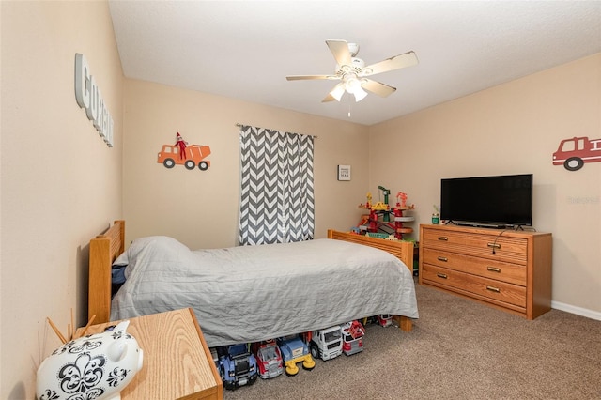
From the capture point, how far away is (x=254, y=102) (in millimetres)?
3689

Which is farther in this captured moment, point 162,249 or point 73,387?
point 162,249

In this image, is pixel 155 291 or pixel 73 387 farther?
pixel 155 291

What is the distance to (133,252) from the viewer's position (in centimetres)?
161

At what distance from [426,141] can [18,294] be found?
4.32m

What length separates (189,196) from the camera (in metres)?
3.27

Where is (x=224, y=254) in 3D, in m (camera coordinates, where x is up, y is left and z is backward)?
(-0.47, 0.65, -2.32)

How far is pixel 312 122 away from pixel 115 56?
2621mm

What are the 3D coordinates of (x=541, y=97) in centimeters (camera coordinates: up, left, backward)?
(109, -255, -283)

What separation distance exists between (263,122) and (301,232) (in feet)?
5.50

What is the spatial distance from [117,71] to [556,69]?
423 cm

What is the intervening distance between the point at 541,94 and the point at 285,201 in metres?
3.16

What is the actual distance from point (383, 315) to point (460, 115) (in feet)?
9.18

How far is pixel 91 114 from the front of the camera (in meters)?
1.21

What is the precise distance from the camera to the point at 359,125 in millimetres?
4742

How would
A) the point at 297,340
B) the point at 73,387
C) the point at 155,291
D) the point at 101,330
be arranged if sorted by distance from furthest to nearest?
1. the point at 297,340
2. the point at 155,291
3. the point at 101,330
4. the point at 73,387

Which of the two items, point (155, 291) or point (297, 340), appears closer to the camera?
point (155, 291)

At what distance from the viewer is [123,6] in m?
1.85

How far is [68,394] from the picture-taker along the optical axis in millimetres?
582

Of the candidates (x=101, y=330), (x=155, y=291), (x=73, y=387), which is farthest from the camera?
(x=155, y=291)

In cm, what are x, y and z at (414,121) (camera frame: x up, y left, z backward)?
(121, -176, -412)

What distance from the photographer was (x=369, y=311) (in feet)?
6.69

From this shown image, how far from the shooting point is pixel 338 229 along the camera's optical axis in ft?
14.6
